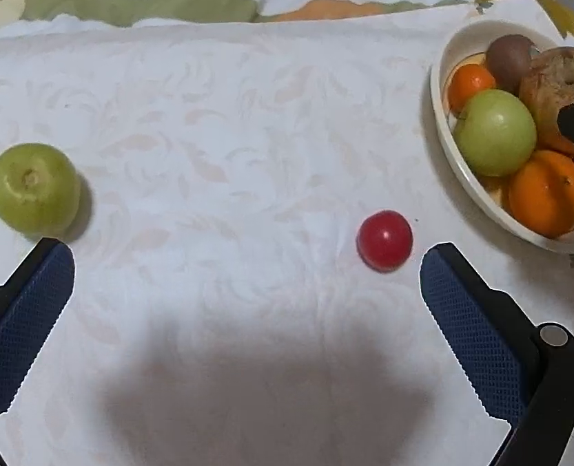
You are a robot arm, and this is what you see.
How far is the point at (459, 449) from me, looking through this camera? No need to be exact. The depth is 222mm.
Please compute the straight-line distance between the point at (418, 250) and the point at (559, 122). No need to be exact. Just about 114mm.
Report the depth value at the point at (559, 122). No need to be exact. Roughly 192mm from the viewpoint.
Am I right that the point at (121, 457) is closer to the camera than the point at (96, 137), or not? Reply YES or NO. YES
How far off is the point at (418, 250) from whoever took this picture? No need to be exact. 256mm, roughly.
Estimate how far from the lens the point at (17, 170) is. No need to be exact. That's 184mm.
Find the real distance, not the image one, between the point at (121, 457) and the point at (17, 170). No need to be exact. The distance is about 163mm.
